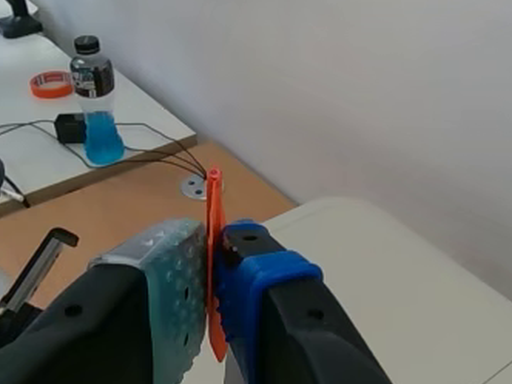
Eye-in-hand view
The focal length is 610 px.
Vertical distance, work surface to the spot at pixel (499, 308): 0.0 centimeters
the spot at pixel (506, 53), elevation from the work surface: 16.1 centimeters
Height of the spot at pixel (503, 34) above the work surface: 17.9 centimeters
